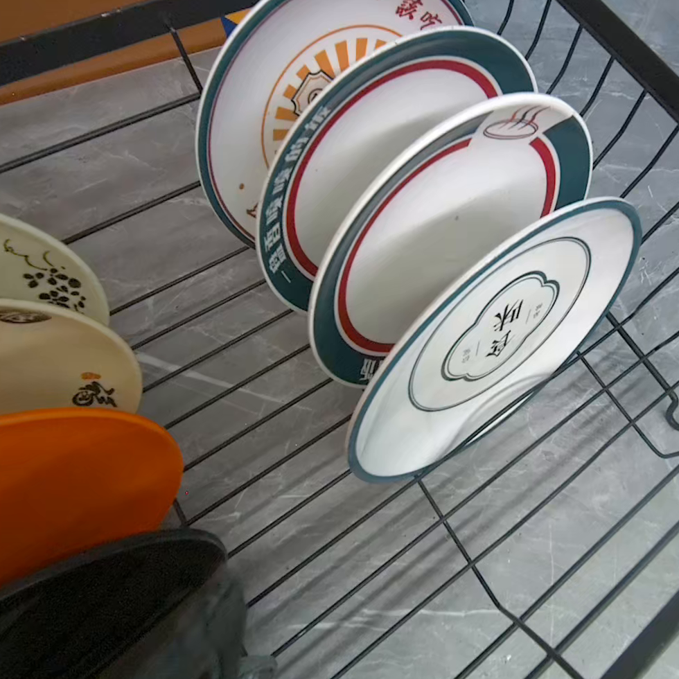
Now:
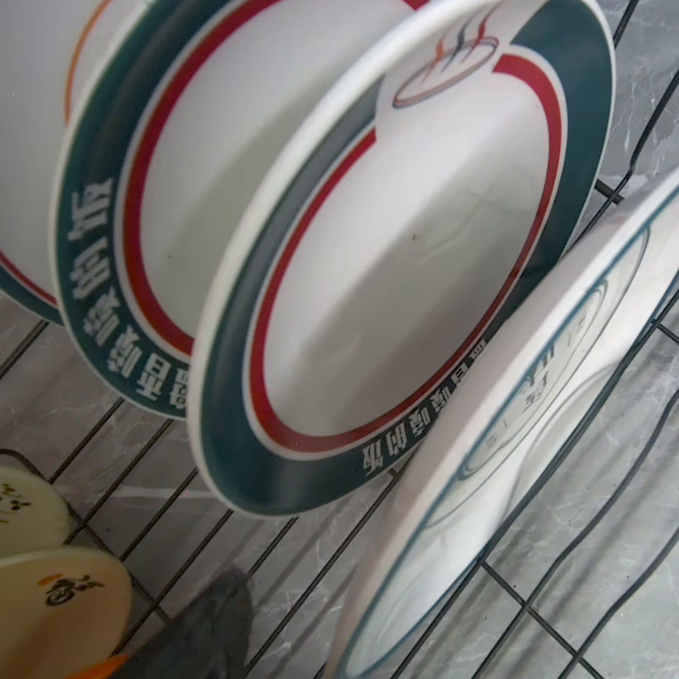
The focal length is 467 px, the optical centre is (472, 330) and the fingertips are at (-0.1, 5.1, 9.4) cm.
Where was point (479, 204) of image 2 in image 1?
[496, 219]
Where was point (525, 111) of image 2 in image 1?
[537, 176]
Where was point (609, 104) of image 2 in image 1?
[583, 195]
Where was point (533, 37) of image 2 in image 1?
[553, 136]
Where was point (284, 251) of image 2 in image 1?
[405, 180]
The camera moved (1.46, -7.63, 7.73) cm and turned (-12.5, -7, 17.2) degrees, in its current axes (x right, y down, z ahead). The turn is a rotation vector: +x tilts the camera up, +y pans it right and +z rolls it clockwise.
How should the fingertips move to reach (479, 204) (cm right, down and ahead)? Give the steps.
In image 1: (496, 219)
Lens distortion: small
With the camera's turn undone = (496, 219) rotated by (12.5, 7, -17.2) degrees = (504, 92)
Parallax in y = 92 − 204 = -112 px
Pixels from centre = 92 − 330 = -238 px
Depth = (focal length × move down − pixels from centre × move ahead) ÷ parallax = (467 × (-7.63) − (-238) × 7.73) ÷ (-112) = (-3563.21 − (-1839.74)) ÷ (-112) = -1723.47 ÷ (-112) = 15.4 cm
Right of the camera ≈ 0.2 cm
Down from the camera ≈ -3.9 cm
From the fingertips = (right, down, depth) − fingertips = (0.2, -3.9, 15.4) − (-0.1, 5.1, 9.4) = (0.3, -9.0, 6.0) cm
Between the fingers? no
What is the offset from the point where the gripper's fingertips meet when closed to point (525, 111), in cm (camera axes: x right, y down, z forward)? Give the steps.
In image 1: (537, 176)
Lens distortion: small
With the camera's turn undone = (537, 176) rotated by (12.5, 7, -17.2) degrees = (534, 25)
Parallax in y = 25 − 111 = -86 px
Pixels from centre = 25 − 330 = -305 px
Depth = (focal length × move down − pixels from centre × move ahead) ÷ parallax = (467 × (-7.63) − (-305) × 7.73) ÷ (-86) = (-3563.21 − (-2357.65)) ÷ (-86) = -1205.56 ÷ (-86) = 14.0 cm
Right of the camera ≈ 1.6 cm
Down from the camera ≈ -6.2 cm
From the fingertips = (right, down, depth) − fingertips = (1.6, -6.2, 14.0) − (-0.1, 5.1, 9.4) = (1.7, -11.3, 4.6) cm
Between the fingers? no
